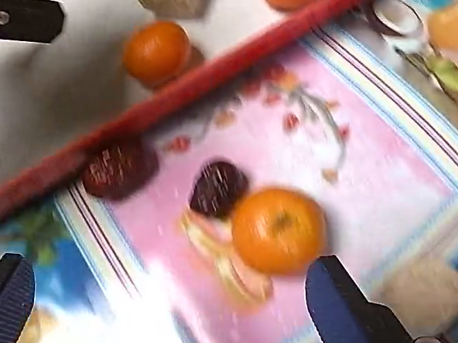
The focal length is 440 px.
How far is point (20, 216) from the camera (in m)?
0.22
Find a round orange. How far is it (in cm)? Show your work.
Location: (276, 225)
Edge pixels: (278, 188), (278, 274)
Size in the image = 274 - 188 = 86 px
Physical size ≈ 3.2 cm
Distance = focal length × physical size / size in the image = 440 × 3.2 / 86 = 16.4 cm
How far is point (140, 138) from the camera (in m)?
0.22
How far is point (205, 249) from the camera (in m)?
0.18
